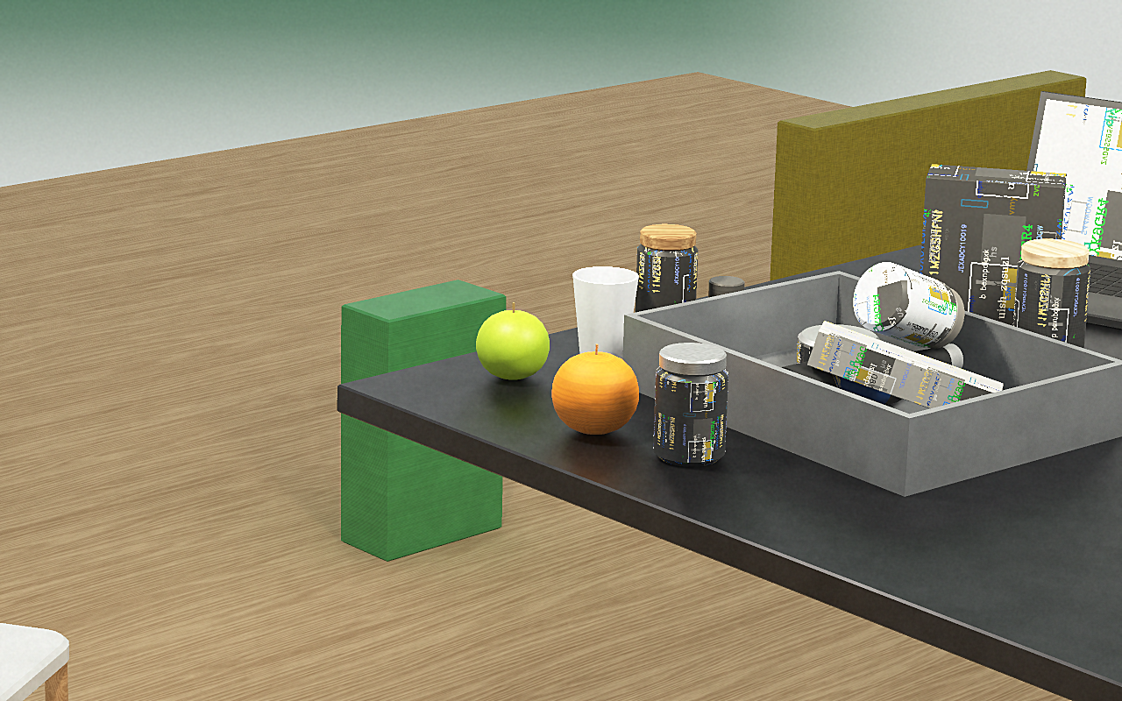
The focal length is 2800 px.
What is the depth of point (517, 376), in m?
2.831
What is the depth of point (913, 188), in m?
5.743
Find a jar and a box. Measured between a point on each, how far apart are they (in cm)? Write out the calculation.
Jar: at (908, 306), depth ~ 273.9 cm
Box: at (894, 369), depth ~ 267.8 cm
Gap across the image ~ 6.5 cm
Depth gap = 273.9 - 267.8 = 6.1 cm
Straight-line distance = sqrt(gap across the image**2 + depth gap**2) = sqrt(6.5**2 + 6.1**2) = 8.9 cm
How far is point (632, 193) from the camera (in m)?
7.583
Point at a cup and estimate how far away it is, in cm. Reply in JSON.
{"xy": [603, 307], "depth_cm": 287.5}
